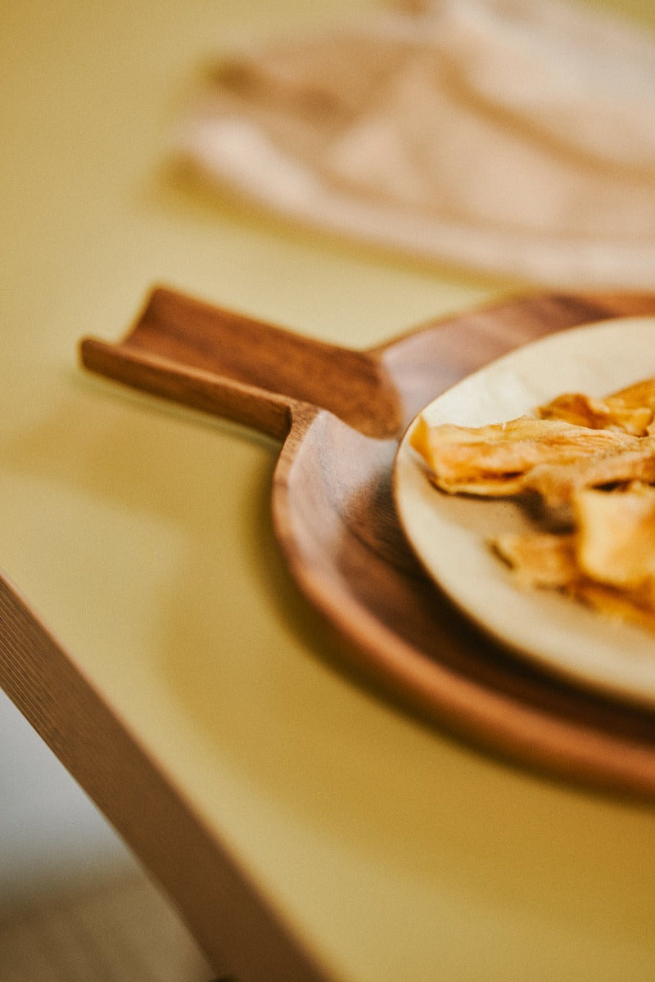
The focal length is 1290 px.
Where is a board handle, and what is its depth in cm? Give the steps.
Location: (245, 369)
Edge pixels: (83, 340), (398, 402)
Size in pixels = sqrt((398 - 83)^2 + (402 - 340)^2) = 321 px
Real size: about 11.0 cm
Distance from the camera = focal length * real size / size in pixels = 1290 * 11.0 / 321 = 44.2 cm
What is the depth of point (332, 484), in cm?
38.1
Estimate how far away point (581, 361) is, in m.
0.45
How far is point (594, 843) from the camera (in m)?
0.32
